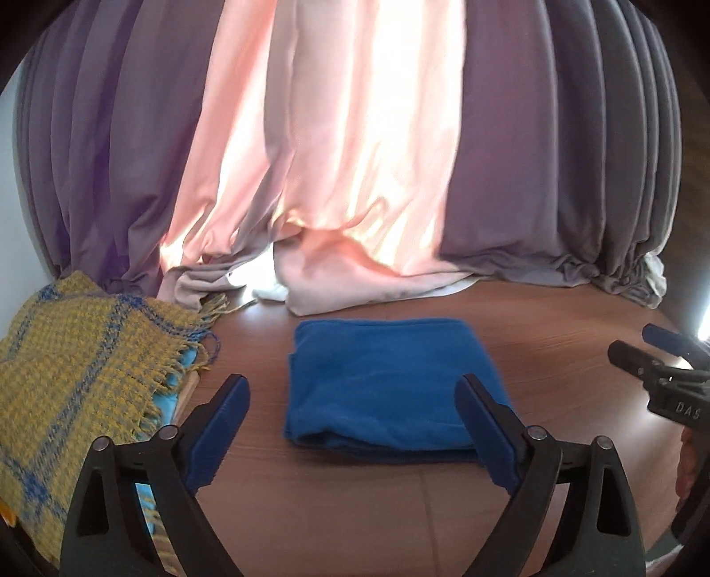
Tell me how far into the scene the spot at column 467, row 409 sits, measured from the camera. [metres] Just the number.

0.094

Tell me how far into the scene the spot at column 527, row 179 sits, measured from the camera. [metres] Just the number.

0.384

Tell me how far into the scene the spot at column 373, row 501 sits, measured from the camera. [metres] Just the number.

0.204

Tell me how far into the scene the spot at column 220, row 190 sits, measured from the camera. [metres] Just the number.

0.391

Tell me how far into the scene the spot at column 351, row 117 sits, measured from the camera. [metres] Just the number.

0.330

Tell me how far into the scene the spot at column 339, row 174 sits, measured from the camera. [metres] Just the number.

0.375

